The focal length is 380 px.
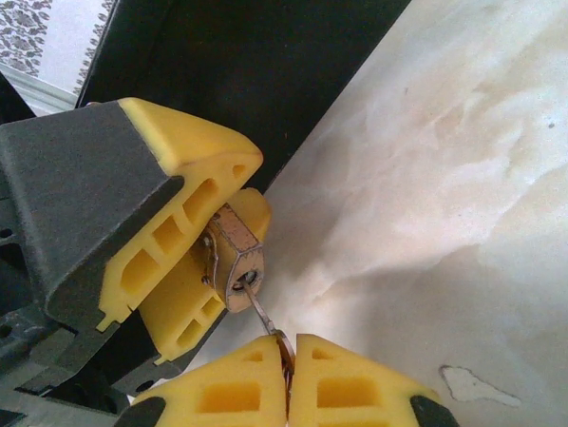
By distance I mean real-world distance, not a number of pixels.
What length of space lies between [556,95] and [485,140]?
17mm

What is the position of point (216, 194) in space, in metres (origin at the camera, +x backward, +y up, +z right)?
(-0.101, 0.005, -0.018)

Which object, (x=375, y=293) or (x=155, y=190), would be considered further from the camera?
(x=375, y=293)

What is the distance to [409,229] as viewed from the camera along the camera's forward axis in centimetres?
10.4

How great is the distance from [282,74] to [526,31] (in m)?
0.081

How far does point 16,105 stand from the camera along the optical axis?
149 millimetres

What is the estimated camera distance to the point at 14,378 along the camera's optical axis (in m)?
0.070

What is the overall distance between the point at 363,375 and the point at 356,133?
9.0cm

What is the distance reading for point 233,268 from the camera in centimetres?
10.1

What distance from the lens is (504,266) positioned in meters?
0.080

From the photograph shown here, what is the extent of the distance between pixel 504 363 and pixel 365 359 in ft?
0.091

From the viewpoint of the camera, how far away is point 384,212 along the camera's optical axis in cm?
11.4

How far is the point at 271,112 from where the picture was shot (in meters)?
0.155

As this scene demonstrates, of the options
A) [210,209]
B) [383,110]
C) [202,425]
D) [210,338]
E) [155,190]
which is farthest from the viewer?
[210,338]

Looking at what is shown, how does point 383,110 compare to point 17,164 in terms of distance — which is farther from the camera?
point 383,110

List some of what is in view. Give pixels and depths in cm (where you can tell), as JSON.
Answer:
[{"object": "small brass padlock", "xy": [232, 259], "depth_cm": 10.1}, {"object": "slim key", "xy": [262, 311]}]

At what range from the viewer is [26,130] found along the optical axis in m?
0.095

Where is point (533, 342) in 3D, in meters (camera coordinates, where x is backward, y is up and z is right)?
(-0.072, -0.025, 0.048)
